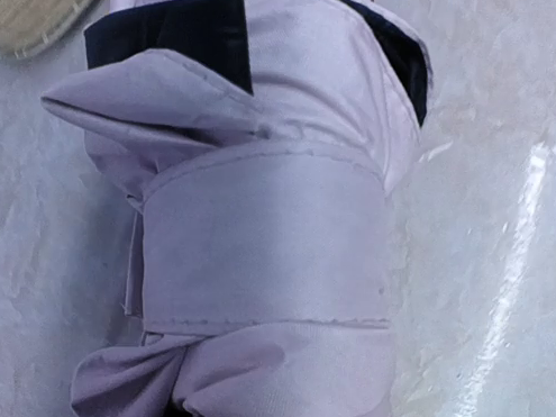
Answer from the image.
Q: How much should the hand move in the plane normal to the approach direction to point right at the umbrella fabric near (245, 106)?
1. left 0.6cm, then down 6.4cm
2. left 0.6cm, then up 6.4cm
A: 2.
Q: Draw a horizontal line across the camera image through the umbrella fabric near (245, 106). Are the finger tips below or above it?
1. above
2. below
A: 2.
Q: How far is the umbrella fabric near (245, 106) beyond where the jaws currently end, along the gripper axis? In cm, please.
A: 3.0cm
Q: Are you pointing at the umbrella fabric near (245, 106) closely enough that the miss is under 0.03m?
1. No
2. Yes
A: 1.
